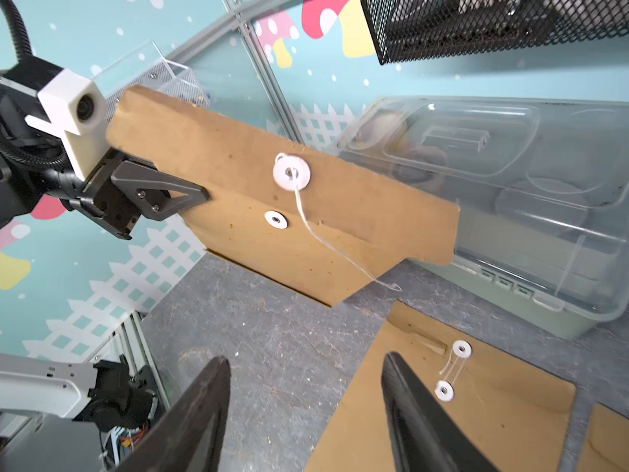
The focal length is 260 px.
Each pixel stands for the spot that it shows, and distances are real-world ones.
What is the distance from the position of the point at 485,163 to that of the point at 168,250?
79.1cm

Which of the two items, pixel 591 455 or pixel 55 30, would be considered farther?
pixel 55 30

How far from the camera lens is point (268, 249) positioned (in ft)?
0.986

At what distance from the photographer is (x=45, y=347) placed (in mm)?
640

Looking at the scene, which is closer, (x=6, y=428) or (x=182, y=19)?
(x=182, y=19)

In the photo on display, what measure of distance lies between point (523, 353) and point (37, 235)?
937mm

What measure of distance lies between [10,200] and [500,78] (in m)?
0.659

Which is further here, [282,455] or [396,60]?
[282,455]

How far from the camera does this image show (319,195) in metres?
0.172

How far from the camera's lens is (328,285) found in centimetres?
33.1

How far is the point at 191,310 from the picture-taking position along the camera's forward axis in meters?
0.678

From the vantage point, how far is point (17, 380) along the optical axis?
363 mm

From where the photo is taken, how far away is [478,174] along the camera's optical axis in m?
0.328

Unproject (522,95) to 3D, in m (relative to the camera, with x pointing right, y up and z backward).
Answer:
(0.330, 0.208, -0.427)

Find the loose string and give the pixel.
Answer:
(306, 224)

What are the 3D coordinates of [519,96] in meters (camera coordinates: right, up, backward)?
(0.328, 0.209, -0.431)

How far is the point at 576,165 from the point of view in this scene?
28.5 cm

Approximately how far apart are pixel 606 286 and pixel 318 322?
39.5 cm
